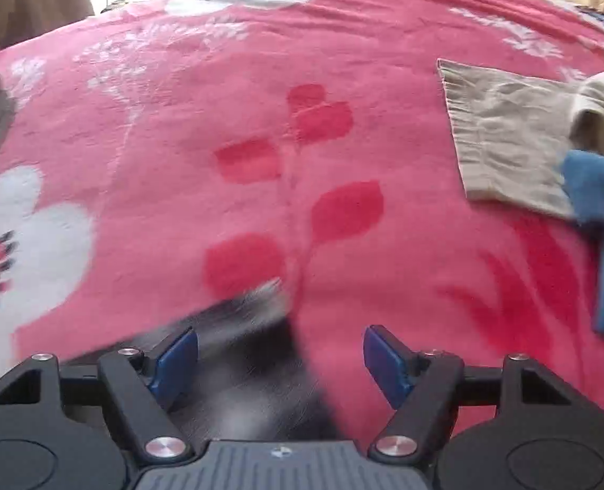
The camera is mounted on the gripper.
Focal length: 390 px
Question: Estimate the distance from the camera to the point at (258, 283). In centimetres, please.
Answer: 20.0 cm

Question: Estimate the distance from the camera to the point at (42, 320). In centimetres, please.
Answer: 18.9 cm

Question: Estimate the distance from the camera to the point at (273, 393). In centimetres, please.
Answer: 16.1 cm

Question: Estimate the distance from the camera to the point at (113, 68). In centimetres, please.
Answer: 34.5 cm

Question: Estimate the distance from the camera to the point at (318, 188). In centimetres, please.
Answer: 23.7 cm

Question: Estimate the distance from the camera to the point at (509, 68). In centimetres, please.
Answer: 30.8 cm

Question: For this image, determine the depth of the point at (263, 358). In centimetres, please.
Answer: 17.2 cm

